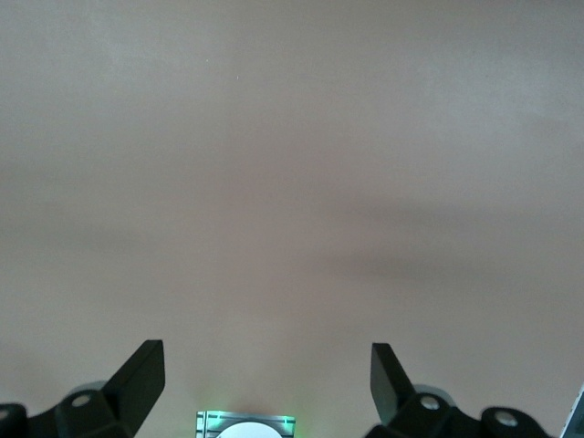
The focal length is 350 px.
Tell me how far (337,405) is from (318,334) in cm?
16.8

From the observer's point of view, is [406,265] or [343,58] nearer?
[343,58]

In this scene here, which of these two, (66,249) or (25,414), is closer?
(25,414)

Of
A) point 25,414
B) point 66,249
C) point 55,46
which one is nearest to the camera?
point 25,414

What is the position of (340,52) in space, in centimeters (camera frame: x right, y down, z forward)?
(6.9, -24.8, 51.8)

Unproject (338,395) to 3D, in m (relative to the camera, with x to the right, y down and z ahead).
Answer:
(0.087, 0.343, 0.687)

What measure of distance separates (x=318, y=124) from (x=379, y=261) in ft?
0.834

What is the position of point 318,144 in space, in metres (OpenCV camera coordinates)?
(0.037, -0.119, 0.553)

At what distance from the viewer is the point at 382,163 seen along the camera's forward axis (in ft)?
1.857

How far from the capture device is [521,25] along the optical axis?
515 millimetres

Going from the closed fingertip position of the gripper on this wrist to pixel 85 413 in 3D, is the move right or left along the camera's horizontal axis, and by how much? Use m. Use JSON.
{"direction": "left", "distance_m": 0.048}

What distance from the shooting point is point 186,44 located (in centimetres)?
50.7

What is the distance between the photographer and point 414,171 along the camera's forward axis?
57.1cm

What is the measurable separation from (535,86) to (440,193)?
0.701 ft

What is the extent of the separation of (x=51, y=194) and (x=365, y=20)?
0.551 m

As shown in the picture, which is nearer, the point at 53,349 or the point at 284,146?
the point at 284,146

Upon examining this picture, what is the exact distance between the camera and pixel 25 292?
60.1 cm

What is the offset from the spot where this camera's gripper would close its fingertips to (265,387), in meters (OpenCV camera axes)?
(-0.044, 0.261, 0.511)

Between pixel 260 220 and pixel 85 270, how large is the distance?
1.021 ft

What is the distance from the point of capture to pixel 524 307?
2.130 feet

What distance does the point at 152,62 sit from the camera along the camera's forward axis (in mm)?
512

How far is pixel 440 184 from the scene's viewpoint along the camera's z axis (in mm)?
579

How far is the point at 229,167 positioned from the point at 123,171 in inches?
6.55

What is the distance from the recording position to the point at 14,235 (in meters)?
0.573

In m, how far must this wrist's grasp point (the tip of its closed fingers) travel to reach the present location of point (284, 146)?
0.426

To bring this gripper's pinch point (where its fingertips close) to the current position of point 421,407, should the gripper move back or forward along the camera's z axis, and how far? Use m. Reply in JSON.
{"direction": "back", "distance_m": 0.063}

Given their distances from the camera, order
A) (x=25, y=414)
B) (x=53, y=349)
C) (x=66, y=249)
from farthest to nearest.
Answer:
(x=53, y=349)
(x=66, y=249)
(x=25, y=414)
